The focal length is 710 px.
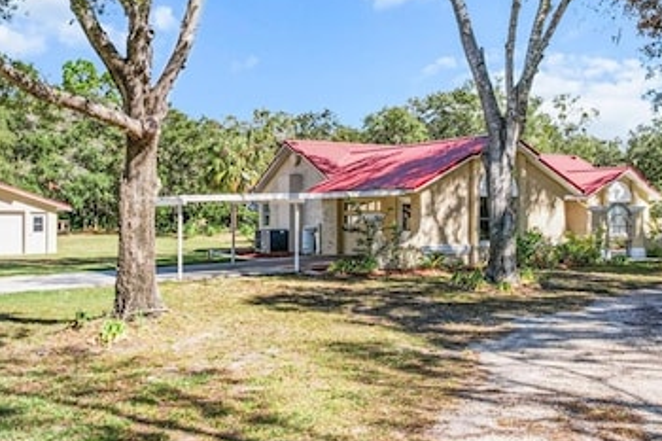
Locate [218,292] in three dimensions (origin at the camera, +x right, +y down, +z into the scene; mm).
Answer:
(-2390, 1529, 15318)

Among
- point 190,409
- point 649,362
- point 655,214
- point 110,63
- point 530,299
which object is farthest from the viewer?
point 655,214

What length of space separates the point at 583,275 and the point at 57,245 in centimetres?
2417

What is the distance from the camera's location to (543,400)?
270 inches

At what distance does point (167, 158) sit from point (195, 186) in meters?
2.43

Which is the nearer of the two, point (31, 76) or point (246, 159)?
point (31, 76)

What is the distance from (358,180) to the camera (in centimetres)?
2184

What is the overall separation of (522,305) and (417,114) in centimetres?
3420

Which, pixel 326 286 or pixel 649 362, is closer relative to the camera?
pixel 649 362

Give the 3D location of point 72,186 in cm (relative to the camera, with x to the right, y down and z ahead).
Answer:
(-1440, -193, 4018)

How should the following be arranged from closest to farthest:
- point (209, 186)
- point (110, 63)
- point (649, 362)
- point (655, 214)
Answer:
point (649, 362) < point (110, 63) < point (655, 214) < point (209, 186)

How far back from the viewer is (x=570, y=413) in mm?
6379

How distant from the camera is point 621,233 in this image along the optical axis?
973 inches

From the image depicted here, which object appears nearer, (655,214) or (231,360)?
(231,360)

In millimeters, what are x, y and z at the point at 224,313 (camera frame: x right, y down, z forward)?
(-1848, 1609, 12490)

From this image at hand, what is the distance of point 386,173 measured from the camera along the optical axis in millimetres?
21814

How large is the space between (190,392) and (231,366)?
1158 mm

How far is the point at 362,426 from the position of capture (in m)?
6.11

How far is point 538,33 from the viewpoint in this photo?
15.6 metres

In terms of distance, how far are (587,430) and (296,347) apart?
457 centimetres

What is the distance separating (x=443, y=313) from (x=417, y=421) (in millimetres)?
6421

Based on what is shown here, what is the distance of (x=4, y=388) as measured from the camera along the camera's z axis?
7718 millimetres

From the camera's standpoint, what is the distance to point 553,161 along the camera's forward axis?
88.7 feet
